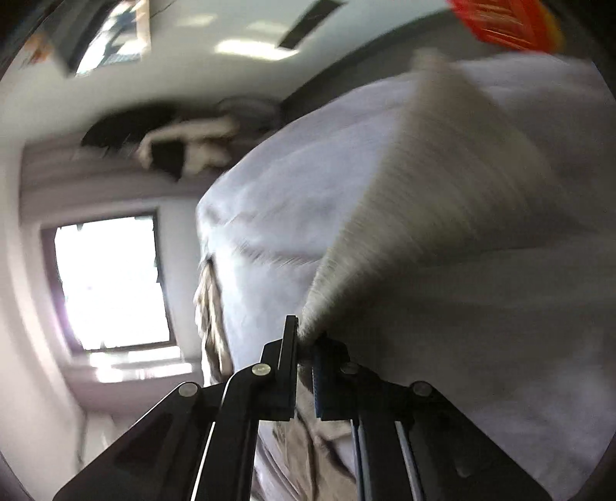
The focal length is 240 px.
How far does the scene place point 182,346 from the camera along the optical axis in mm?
1865

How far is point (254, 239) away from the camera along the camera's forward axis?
0.343 metres

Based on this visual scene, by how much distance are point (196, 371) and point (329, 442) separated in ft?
6.571

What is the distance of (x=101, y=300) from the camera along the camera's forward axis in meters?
1.463

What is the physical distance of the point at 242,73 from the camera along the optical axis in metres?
0.851

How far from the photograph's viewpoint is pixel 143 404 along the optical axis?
1.609 metres

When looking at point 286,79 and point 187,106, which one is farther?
point 187,106

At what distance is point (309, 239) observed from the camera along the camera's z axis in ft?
0.768

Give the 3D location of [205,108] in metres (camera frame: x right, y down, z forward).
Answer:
(-0.602, -0.951, 1.153)

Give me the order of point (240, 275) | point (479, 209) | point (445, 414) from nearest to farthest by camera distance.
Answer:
point (445, 414)
point (479, 209)
point (240, 275)

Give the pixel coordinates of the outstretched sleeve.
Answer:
(423, 215)

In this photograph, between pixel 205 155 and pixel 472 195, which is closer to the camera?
pixel 472 195

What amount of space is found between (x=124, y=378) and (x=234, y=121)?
2.240 m

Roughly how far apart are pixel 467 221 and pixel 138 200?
1777 millimetres

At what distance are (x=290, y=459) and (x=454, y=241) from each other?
626 mm

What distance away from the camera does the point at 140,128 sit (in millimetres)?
996

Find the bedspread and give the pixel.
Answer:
(500, 347)

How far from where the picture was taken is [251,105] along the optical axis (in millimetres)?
1184

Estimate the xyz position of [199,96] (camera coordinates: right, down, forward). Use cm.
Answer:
(-58.5, -93.4, 100.7)
